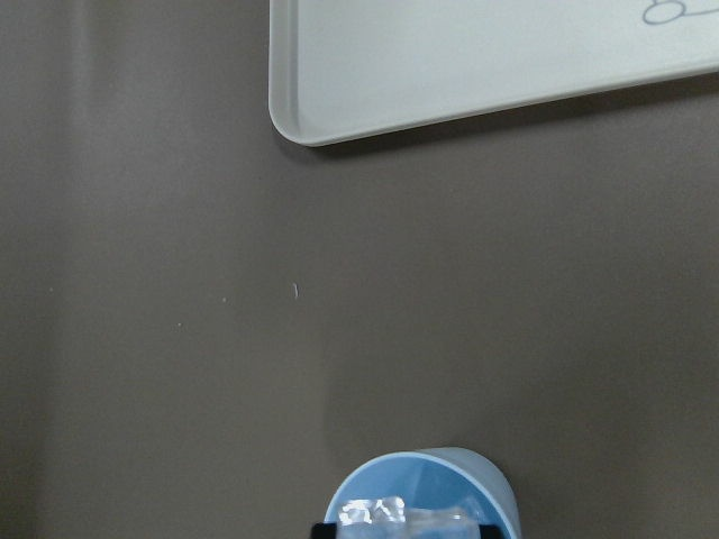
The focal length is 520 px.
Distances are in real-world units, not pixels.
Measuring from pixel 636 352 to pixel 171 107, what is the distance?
341mm

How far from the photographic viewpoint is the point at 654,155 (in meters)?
0.258

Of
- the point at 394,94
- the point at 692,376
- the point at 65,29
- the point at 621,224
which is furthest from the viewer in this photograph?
the point at 65,29

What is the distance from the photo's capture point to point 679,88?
25.9 cm

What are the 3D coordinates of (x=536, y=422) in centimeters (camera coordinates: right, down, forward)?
(8.7, 7.7, 25.7)

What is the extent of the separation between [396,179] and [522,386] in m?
0.135

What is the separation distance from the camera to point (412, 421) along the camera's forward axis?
0.279 meters

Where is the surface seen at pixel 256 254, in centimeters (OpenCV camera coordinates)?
(-6.7, -0.9, 33.3)

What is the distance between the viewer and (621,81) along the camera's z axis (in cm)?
26.2

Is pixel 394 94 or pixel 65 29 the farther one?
pixel 65 29

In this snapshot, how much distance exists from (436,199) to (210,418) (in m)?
0.194

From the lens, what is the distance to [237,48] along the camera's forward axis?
36.8 centimetres

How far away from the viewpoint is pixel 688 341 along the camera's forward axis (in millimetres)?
239

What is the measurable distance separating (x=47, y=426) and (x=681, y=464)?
0.397 m

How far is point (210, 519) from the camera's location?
0.313 m

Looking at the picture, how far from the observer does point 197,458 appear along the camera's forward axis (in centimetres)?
32.4

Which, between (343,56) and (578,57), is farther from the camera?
(343,56)

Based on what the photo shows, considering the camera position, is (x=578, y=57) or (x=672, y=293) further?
(x=578, y=57)

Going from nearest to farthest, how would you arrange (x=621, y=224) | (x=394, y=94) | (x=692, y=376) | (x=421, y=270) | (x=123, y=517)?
(x=692, y=376) → (x=621, y=224) → (x=421, y=270) → (x=394, y=94) → (x=123, y=517)

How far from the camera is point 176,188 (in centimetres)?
36.7

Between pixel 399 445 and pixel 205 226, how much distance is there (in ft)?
0.627

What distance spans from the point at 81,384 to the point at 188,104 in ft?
0.702

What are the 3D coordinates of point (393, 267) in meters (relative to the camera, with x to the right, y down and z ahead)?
(0.019, 0.000, 0.298)
